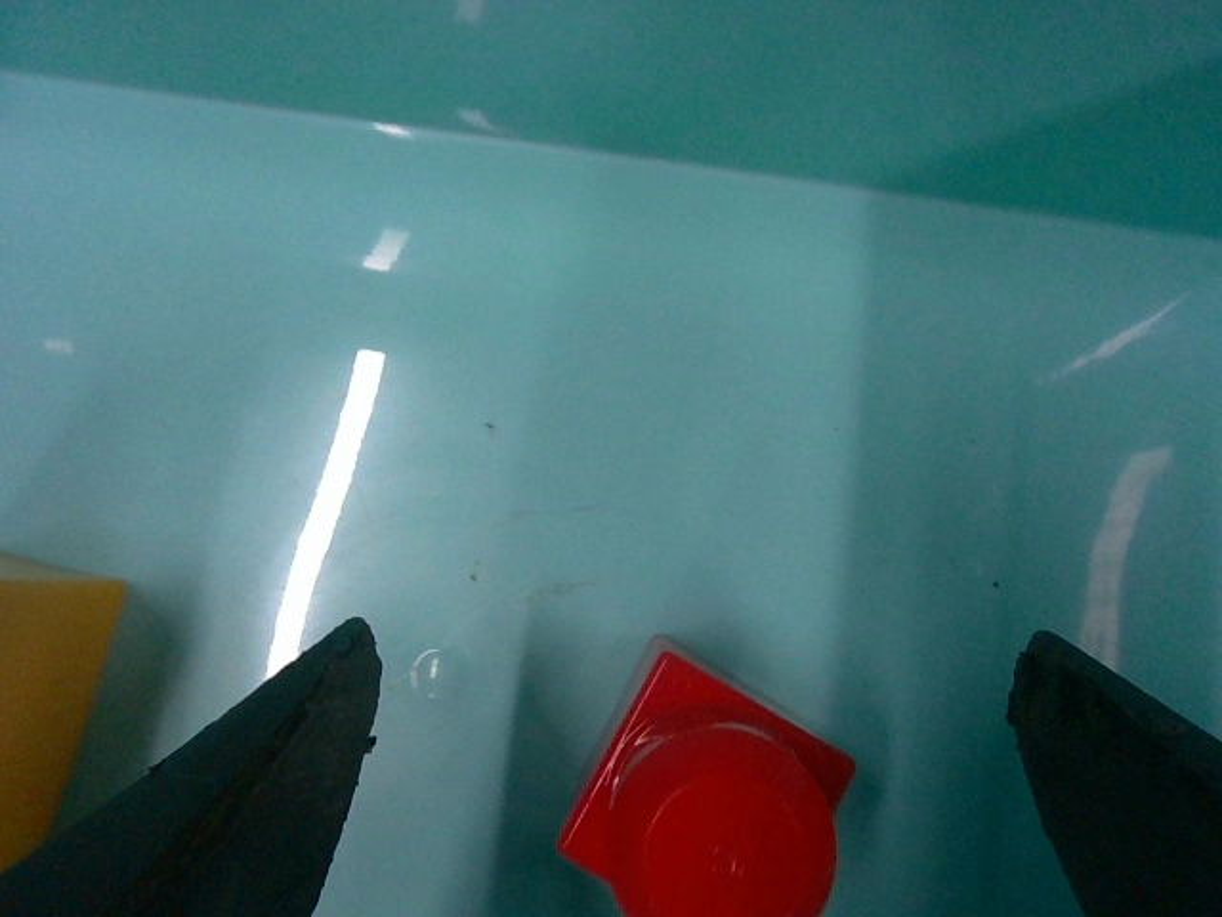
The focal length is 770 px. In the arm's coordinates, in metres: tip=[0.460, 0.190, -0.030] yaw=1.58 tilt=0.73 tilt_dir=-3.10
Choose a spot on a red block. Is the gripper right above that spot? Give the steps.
Red block: at (707, 812)
Spot straight below the gripper: (682, 650)
Offset right in the image ≈ 0.002 m
Offset up in the image ≈ -0.017 m
Image right, in the arm's axes = (cos(yaw), sin(yaw)) = (cos(1.58), sin(1.58)) = (-0.009, 1.000)
Image up, in the arm's axes = (-sin(yaw), cos(yaw)) = (-1.000, -0.009)
Move = offset right × image right + offset up × image up = 0.002 × (-0.009, 1.000) + (-0.017) × (-1.000, -0.009) = (0.017, 0.002) m
Goal = tip + move = (0.460, 0.190) + (0.017, 0.002) = (0.477, 0.192) m
Length of the move = √(0.017² + 0.002²) = 0.017 m
Lined up (within 0.02 m)? 0.017 < 0.02, so yes
